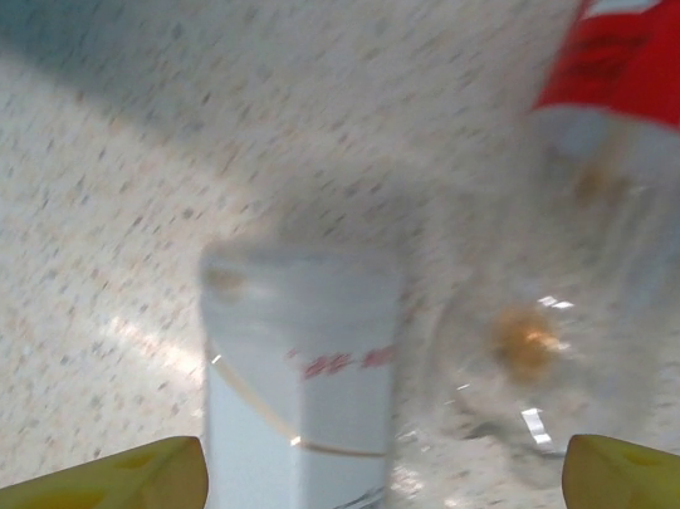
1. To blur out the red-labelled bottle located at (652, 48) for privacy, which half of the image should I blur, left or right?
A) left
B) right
B
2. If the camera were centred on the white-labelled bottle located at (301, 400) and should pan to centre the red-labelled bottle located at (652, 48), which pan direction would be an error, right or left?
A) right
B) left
B
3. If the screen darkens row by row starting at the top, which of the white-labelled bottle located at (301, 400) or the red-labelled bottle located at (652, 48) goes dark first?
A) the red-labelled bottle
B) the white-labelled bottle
A
